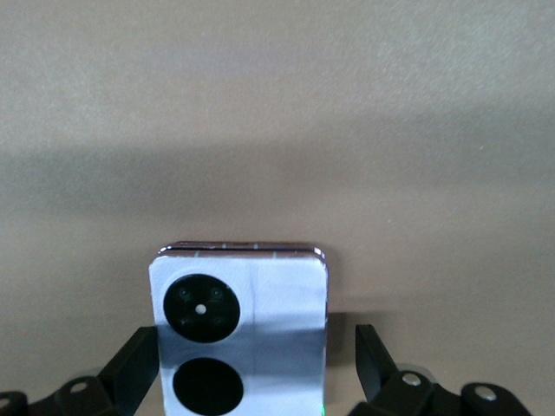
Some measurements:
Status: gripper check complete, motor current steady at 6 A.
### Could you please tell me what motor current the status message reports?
6 A

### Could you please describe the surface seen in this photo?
It is a plain, smooth, beige-brown surface with soft bands of shadow across it.

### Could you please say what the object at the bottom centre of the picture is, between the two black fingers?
A pale phone, camera side up

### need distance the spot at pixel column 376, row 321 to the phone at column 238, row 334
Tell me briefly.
Somewhere around 6.4 centimeters.

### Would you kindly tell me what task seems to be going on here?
The gripper seems to be positioned to pick up a phone, or may have just released it.

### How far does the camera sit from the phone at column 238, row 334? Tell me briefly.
14.1 centimeters or so.

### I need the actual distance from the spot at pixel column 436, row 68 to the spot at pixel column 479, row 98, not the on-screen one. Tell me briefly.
roughly 2.1 centimeters

